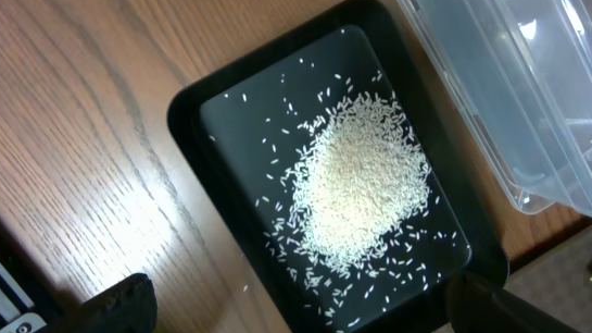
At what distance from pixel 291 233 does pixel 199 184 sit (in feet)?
0.30

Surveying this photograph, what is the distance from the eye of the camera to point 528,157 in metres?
0.28

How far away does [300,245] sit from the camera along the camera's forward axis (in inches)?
12.43

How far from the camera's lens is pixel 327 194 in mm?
312

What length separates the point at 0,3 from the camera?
0.28 m

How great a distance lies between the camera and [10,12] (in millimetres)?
278

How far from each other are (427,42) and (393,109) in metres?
0.06

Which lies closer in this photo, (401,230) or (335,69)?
(335,69)

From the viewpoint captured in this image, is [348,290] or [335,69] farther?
[348,290]

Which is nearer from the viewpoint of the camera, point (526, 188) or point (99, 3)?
point (99, 3)

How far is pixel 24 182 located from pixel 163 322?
0.17 meters

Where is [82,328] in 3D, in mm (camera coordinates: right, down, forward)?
(-43, 32, 70)

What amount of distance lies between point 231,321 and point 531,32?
37.7cm

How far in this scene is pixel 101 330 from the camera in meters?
0.08

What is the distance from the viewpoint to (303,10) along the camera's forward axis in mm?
295

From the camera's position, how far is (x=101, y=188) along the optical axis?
0.30 m

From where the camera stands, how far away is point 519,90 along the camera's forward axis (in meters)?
0.24

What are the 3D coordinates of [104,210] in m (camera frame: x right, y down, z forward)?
(-0.163, 0.038, 0.302)

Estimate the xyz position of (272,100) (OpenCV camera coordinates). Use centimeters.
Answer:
(-2.0, -5.6, 29.9)

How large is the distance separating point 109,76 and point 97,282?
0.582 ft

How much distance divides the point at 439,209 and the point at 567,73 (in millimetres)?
172
